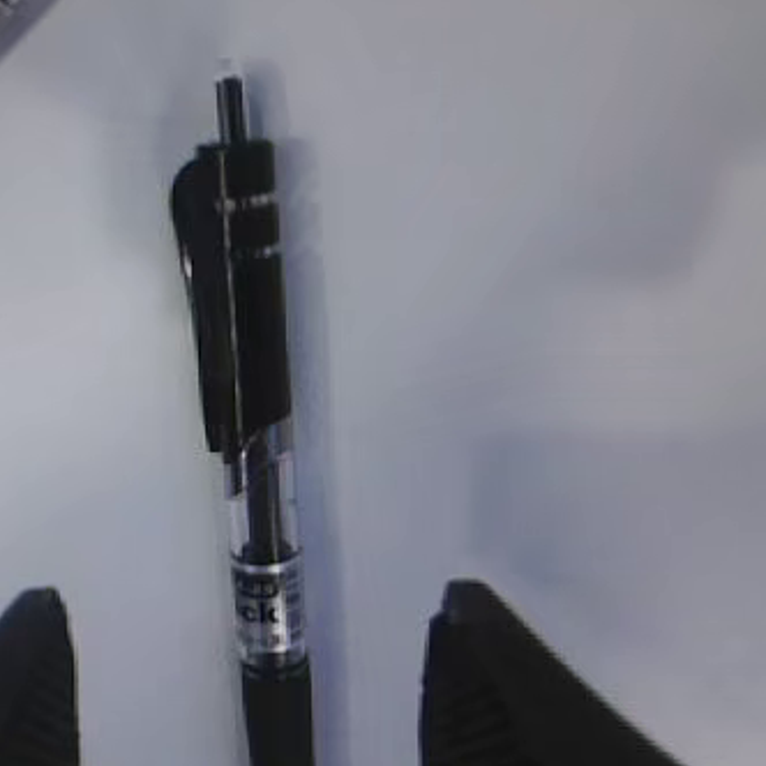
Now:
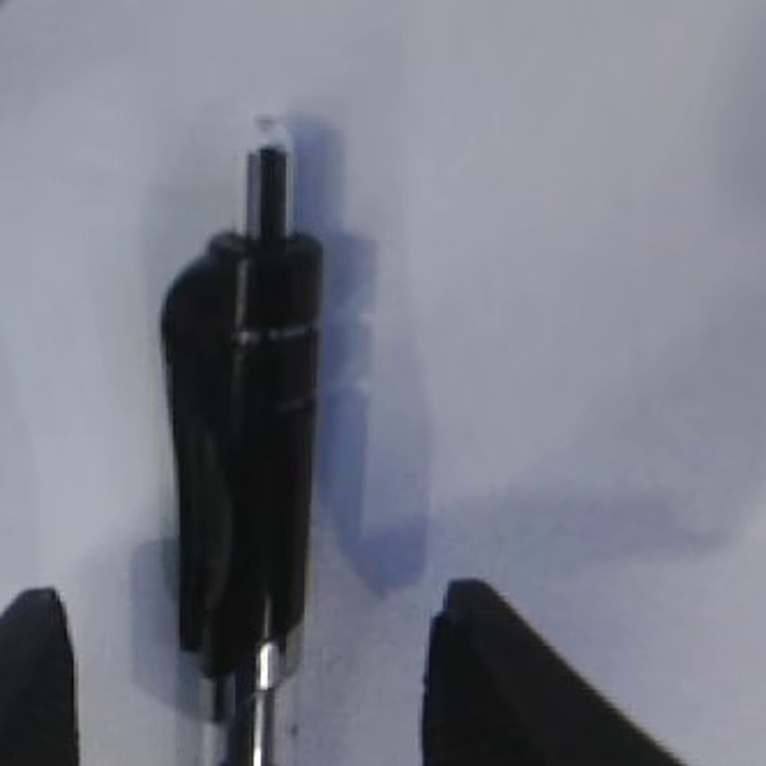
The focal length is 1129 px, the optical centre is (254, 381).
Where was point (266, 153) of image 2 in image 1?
[227, 81]
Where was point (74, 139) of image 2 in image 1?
[107, 91]
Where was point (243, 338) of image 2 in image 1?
[227, 204]
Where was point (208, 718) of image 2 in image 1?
[231, 495]
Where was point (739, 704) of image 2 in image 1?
[624, 468]
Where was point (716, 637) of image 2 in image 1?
[598, 415]
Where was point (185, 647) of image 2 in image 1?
[212, 451]
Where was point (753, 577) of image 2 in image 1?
[617, 365]
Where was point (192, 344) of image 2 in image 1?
[192, 216]
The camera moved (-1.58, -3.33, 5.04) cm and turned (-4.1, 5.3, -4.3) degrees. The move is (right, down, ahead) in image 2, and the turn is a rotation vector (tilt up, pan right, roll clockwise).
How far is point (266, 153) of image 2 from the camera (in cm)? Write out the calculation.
In image 1: (227, 81)
Lens distortion: small
Without the rotation = (227, 81) rotated by (4.1, -5.3, 4.3) degrees = (147, -14)
Parallax in y = -14 − 153 = -167 px
Pixels from centre = -14 − 381 = -395 px
Depth = (focal length × move down − pixels from centre × move ahead) ÷ parallax = (1129 × (-3.33) − (-395) × 5.04) ÷ (-167) = (-3759.57 − (-1990.8)) ÷ (-167) = -1768.77 ÷ (-167) = 10.6 cm
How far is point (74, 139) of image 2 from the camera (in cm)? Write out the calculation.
In image 1: (107, 91)
Lens distortion: small
Without the rotation = (107, 91) rotated by (4.1, -5.3, 4.3) degrees = (21, -17)
Parallax in y = -17 − 139 = -156 px
Pixels from centre = -17 − 381 = -398 px
Depth = (focal length × move down − pixels from centre × move ahead) ÷ parallax = (1129 × (-3.33) − (-398) × 5.04) ÷ (-156) = (-3759.57 − (-2005.92)) ÷ (-156) = -1753.65 ÷ (-156) = 11.2 cm
